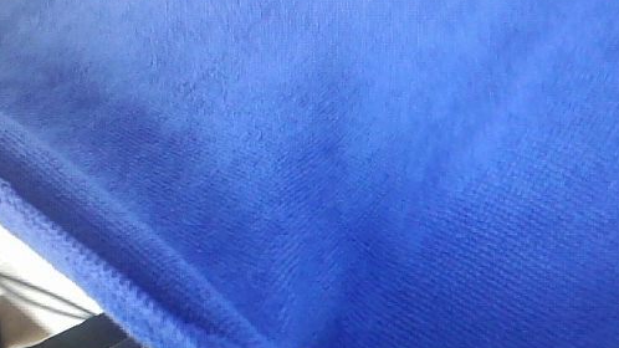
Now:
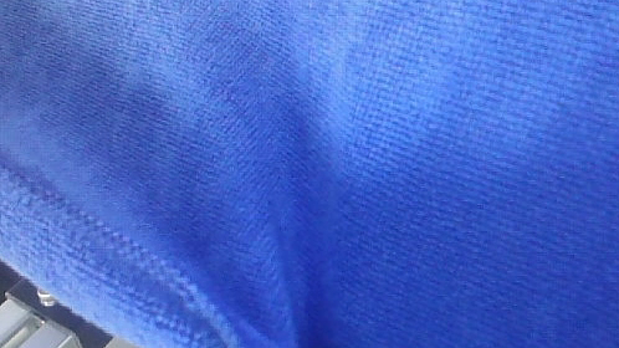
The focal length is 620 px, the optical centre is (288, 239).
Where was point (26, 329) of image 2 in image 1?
out of view
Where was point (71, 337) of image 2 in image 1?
out of view
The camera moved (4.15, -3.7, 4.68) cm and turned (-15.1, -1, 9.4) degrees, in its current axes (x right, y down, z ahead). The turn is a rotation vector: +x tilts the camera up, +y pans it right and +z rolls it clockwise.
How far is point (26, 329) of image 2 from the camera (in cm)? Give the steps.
Same point in image 1: out of view, so can't triangulate
Estimated depth ≈ 27.0 cm
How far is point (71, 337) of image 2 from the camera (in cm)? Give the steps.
Same point in image 1: out of view, so can't triangulate
Estimated depth ≈ 26.1 cm
